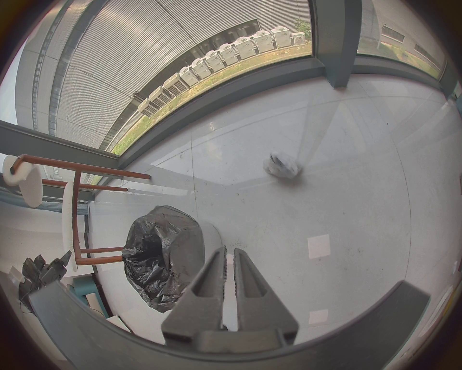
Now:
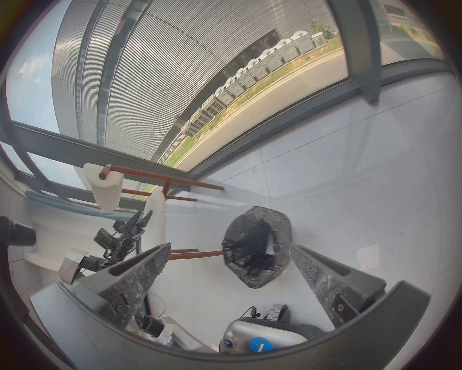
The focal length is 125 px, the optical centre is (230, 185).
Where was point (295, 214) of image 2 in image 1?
[223, 216]
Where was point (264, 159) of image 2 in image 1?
[195, 143]
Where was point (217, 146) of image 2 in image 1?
[147, 124]
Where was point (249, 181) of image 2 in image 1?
[176, 170]
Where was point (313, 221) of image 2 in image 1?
[245, 227]
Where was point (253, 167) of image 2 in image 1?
[183, 152]
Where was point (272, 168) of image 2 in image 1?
[201, 154]
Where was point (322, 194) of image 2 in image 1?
[259, 193]
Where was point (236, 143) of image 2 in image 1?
[167, 122]
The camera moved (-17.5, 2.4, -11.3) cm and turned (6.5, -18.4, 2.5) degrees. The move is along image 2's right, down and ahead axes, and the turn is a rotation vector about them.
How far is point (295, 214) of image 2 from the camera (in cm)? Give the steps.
In image 1: (223, 216)
Lens distortion: too large to triangulate
Estimated depth ≈ 50.8 cm
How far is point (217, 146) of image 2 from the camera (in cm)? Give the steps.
In image 1: (147, 124)
Lens distortion: too large to triangulate
Estimated depth ≈ 84.5 cm
